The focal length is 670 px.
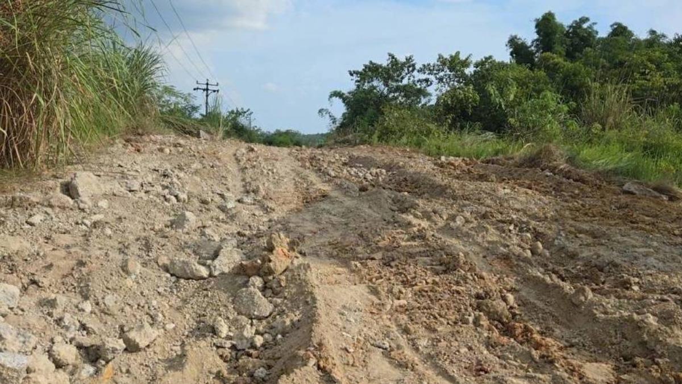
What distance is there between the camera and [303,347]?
2.87 m

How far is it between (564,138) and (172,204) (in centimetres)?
539

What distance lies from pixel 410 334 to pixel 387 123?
6.64m

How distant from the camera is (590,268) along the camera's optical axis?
3.99 meters

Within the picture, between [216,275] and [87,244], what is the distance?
78 centimetres

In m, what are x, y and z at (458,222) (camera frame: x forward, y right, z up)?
(4.81, 0.85, -0.22)

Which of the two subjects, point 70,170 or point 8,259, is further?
point 70,170

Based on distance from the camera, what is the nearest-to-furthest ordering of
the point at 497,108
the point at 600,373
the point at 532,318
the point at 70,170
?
1. the point at 600,373
2. the point at 532,318
3. the point at 70,170
4. the point at 497,108

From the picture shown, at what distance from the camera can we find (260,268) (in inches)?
141

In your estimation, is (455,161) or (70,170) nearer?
(70,170)

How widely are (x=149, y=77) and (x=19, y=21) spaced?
3877 mm

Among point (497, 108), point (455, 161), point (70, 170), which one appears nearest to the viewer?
point (70, 170)

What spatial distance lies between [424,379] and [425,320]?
0.52 metres

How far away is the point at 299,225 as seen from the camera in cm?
483

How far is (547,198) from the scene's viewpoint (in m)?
5.46

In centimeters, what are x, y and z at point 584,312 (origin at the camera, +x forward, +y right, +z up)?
(340, 124, -61)

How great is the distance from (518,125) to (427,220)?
4676 millimetres

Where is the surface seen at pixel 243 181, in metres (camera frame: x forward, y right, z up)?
(5.95, -0.87, 0.09)

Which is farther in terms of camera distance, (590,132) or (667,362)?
(590,132)

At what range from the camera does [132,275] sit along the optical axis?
3453 mm

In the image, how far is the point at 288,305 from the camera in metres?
3.29

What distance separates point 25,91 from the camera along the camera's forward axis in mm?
4324

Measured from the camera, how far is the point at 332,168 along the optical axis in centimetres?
691
